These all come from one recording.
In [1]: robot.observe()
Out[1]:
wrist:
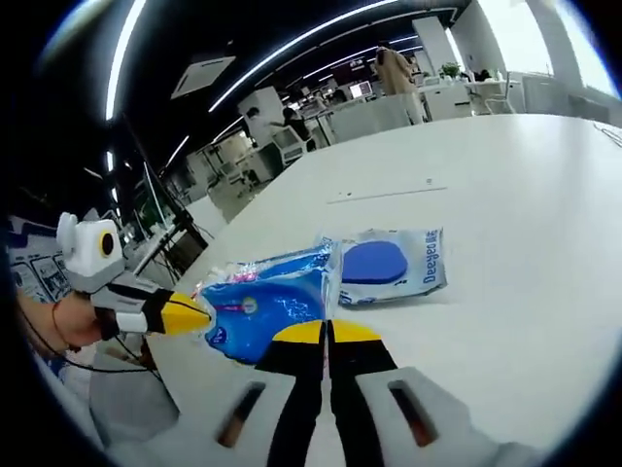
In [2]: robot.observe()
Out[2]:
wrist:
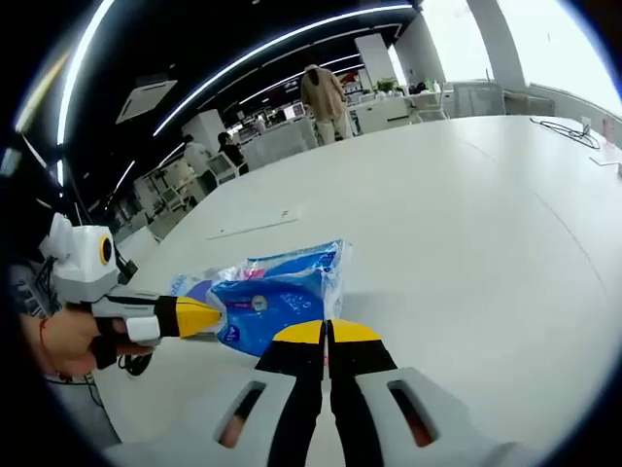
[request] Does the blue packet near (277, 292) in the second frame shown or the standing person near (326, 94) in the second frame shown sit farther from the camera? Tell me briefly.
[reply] The farther one is the standing person.
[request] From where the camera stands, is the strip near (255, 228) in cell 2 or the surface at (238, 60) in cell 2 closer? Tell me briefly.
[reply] The strip near (255, 228) in cell 2 is closest.
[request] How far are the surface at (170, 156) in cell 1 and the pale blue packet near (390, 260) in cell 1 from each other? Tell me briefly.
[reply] It comes to 612 cm.
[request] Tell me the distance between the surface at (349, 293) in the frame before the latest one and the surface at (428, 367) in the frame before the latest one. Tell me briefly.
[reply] About 15 cm, straight-line.
